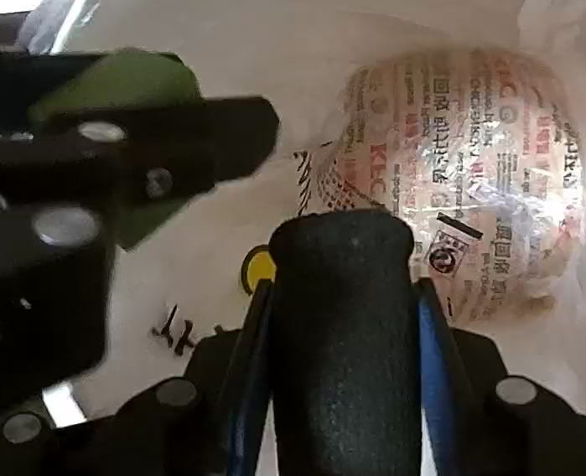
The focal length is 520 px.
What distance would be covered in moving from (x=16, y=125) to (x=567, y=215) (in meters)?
0.355

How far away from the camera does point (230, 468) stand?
0.074 meters

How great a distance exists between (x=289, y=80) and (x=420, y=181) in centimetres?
15.2

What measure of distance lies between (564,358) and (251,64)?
0.704ft

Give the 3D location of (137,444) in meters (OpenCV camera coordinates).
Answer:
(-0.024, 0.032, 0.073)

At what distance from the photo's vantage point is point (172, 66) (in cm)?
10.0

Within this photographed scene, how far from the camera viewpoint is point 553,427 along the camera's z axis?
6.9 centimetres

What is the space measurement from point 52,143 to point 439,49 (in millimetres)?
326

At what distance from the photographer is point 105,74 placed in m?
0.104

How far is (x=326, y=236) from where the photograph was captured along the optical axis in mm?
108

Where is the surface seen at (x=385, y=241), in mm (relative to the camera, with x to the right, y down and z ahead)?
(19, 1, 108)

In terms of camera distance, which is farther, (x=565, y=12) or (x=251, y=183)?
(x=251, y=183)

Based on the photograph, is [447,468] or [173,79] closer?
[447,468]

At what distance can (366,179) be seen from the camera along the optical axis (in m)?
0.406

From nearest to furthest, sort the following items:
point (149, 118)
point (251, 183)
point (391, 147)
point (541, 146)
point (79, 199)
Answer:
1. point (79, 199)
2. point (149, 118)
3. point (251, 183)
4. point (541, 146)
5. point (391, 147)

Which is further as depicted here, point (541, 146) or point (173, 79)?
point (541, 146)

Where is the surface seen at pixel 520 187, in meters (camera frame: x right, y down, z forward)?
(0.169, -0.035, 0.355)

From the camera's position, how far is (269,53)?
25.0 cm

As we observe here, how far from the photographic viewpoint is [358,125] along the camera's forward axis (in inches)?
15.12

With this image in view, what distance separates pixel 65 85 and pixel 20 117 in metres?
0.013

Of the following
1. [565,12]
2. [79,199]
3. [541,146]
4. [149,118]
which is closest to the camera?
[79,199]

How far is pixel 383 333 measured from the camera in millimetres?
103

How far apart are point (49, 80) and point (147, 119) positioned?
38 millimetres
